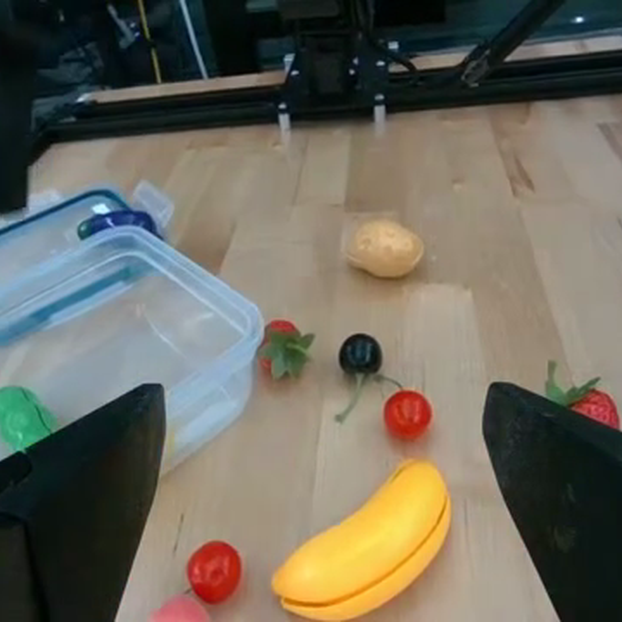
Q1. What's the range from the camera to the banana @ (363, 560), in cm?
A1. Roughly 22.8 cm from the viewpoint.

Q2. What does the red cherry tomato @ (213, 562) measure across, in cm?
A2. Something like 2.4 cm.

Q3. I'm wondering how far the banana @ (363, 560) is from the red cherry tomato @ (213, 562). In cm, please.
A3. It's about 6.6 cm.

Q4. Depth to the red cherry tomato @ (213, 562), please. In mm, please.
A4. It's about 246 mm away.

